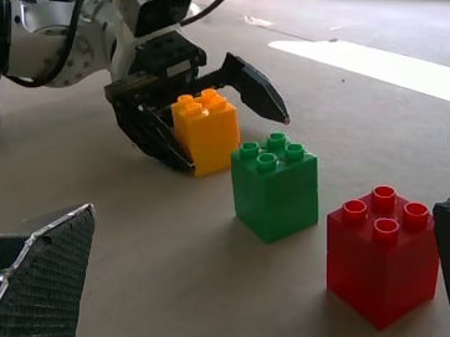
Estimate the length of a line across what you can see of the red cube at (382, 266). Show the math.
True size ~ 5.5 cm
Endpoints: (382, 187), (382, 328)
Apparent size = 328 - 187 = 141 px
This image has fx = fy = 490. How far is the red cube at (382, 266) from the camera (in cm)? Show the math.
Depth = focal length * true size / apparent size = 490 * 5.5 / 141 = 19.1 cm
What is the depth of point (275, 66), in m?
0.464
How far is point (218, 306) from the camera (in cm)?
20.9
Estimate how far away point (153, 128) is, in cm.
32.0
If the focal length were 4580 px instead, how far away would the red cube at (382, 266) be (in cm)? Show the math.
Depth = focal length * true size / apparent size = 4580 * 5.5 / 141 = 178.7 cm
